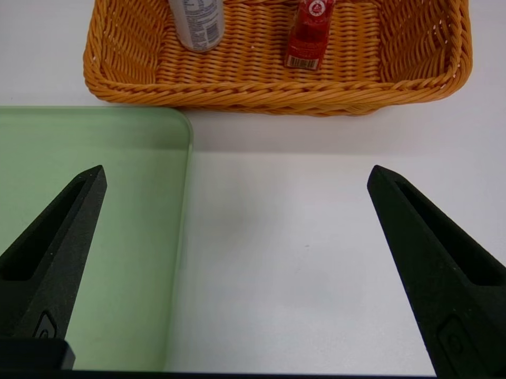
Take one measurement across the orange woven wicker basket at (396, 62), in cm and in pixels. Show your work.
Actual size ≈ 29.2 cm
Edges: (84, 57), (471, 57)
Size in pixels = 471 - 84 = 387 px
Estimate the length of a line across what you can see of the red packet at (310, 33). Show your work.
Actual size ≈ 3.1 cm
Edges: (291, 29), (328, 37)
Size in pixels = √((328 - 291)² + (37 - 29)²) = 38 px
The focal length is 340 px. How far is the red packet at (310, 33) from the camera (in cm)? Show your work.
Depth = focal length × actual size / size in pixels = 340 × 3.1 / 38 = 27.7 cm
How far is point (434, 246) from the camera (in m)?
0.081
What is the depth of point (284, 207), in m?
0.315
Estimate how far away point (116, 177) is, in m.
0.346
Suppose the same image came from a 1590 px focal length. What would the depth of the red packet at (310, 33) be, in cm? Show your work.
Depth = focal length × actual size / size in pixels = 1590 × 3.1 / 38 = 129.7 cm
